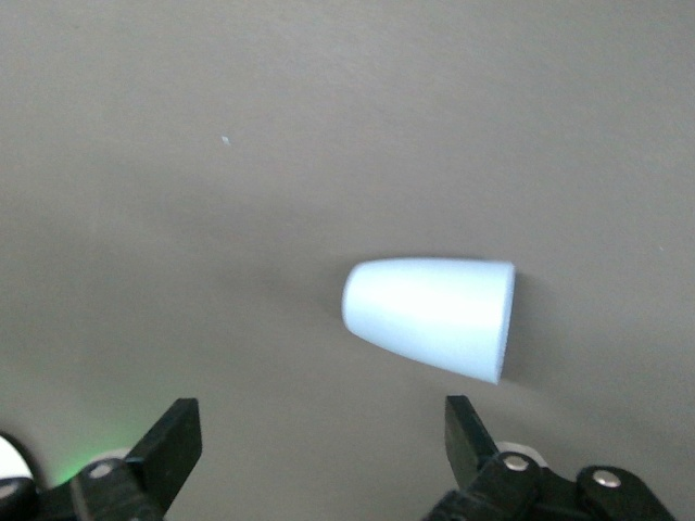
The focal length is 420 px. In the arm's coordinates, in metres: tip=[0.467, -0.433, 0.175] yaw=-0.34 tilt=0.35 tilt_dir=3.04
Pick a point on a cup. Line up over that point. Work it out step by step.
Cup: pixel (433, 315)
Where the gripper would land: (401, 323)
Gap right in the image ≈ 0.022 m
Gap up in the image ≈ 0.009 m
Image right, in the arm's axes = (cos(yaw), sin(yaw)) = (cos(-0.34), sin(-0.34)) = (0.943, -0.333)
Image up, in the arm's axes = (-sin(yaw), cos(yaw)) = (0.333, 0.943)
Move = gap right × image right + gap up × image up = 0.022 × (0.943, -0.333) + 0.009 × (0.333, 0.943) = (0.024, 0.001) m
New position = tip + move = (0.467, -0.433) + (0.024, 0.001) = (0.491, -0.432) m
Length of the move = √(0.024² + 0.001²) = 0.024 m
Lined up to begin with (within 0.02 m)? 0.024 ≥ 0.02, so no
